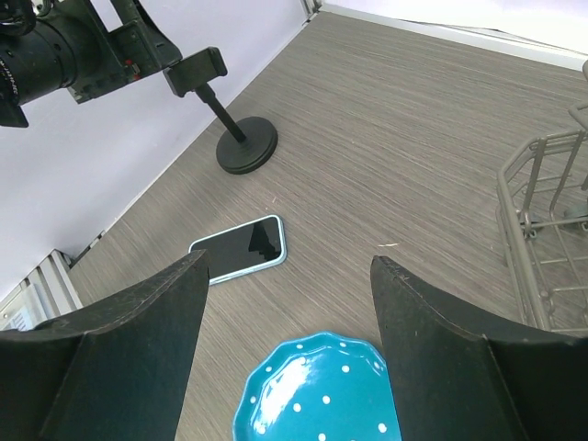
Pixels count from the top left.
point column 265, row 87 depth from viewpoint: 672 mm
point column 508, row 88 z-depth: 477 mm
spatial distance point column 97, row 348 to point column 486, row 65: 591 mm
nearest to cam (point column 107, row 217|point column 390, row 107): Point column 390, row 107
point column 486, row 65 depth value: 507 mm
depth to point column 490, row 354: 59 mm
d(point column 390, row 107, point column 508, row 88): 156 mm
